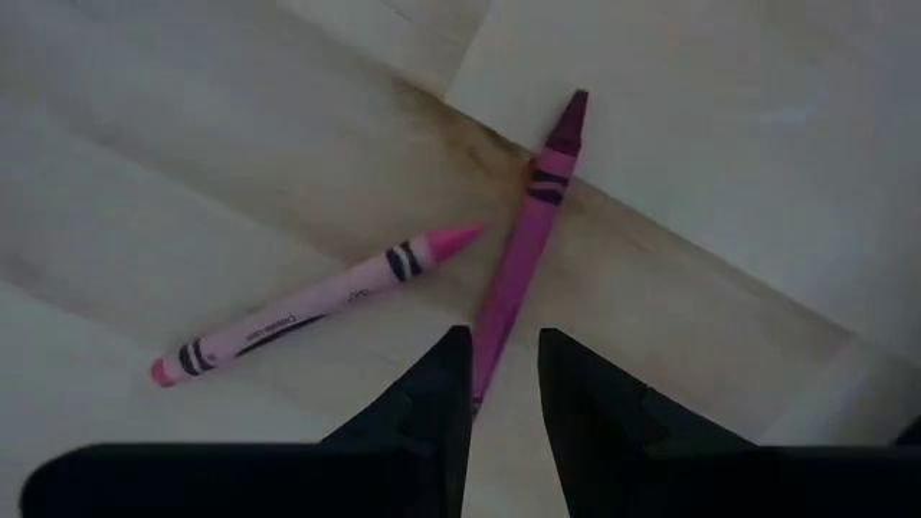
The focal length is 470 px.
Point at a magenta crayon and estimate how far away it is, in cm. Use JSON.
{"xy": [521, 259], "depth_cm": 11.4}
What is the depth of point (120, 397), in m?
0.130
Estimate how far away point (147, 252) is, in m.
0.116
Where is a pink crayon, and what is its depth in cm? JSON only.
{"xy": [308, 307], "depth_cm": 11.6}
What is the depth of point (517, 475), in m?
0.140
